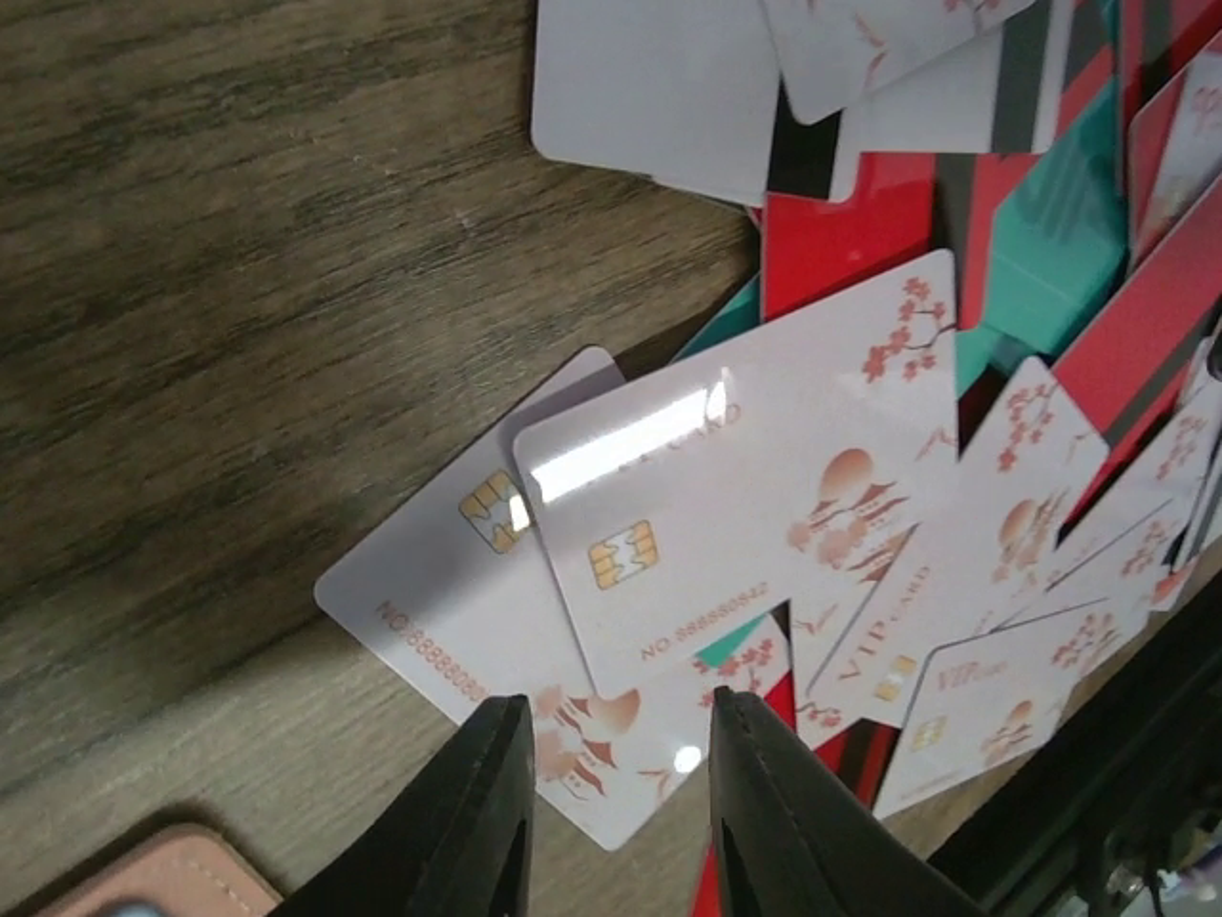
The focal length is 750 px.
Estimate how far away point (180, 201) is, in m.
0.08
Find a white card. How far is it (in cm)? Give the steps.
Position in the image: (969, 568)
Edge pixels: (864, 716), (1077, 411)
Size in pixels = √((1077 − 864)² + (716 − 411)²) = 372 px
Physical size ≈ 8.6 cm
Depth = focal length × physical size / size in pixels = 750 × 8.6 / 372 = 17.3 cm
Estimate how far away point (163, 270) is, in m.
0.08
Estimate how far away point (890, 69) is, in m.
0.12
